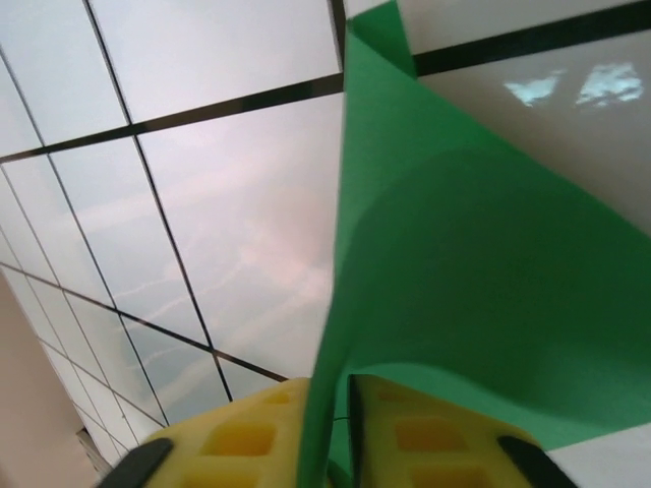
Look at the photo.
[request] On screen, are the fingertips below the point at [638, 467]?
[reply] no
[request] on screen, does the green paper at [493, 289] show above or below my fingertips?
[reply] above
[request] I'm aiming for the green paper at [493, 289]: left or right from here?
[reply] right
